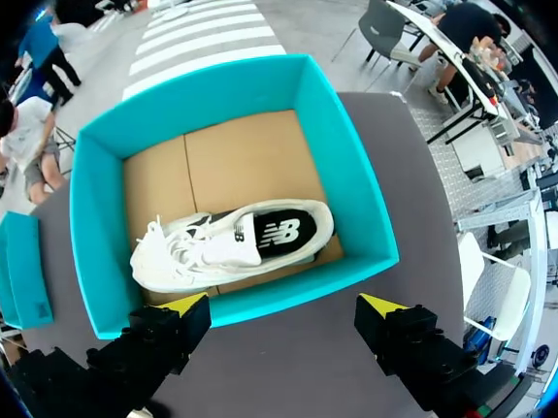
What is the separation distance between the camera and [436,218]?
0.356 m

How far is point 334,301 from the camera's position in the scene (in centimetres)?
30.4

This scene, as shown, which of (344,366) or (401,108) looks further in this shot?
(401,108)

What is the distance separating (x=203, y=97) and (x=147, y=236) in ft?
0.698

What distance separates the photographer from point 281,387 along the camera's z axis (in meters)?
0.263

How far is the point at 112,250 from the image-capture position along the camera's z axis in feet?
0.760

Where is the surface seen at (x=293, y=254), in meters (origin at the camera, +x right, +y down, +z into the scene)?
(0.016, 0.049, 0.217)

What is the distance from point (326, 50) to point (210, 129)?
73.97 inches

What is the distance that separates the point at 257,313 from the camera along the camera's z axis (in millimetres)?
164

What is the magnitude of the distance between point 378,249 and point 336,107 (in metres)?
0.175

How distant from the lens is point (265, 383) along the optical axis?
263 mm

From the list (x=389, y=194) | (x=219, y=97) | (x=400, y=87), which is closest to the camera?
(x=219, y=97)

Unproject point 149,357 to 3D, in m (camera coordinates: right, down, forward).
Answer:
(-0.045, 0.049, 0.045)

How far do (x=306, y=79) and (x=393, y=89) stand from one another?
1.826 metres

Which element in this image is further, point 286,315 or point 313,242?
point 286,315

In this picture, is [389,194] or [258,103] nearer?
[258,103]

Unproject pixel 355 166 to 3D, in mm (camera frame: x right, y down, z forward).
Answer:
(88, -50, 221)

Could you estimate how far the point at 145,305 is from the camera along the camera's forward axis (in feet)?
0.878

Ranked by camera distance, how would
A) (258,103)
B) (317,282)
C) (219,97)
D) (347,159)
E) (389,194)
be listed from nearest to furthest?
(317,282), (347,159), (219,97), (258,103), (389,194)

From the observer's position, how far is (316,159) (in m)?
0.328

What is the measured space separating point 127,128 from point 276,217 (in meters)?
0.280

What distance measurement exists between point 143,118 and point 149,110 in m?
0.022

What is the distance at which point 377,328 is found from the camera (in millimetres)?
74
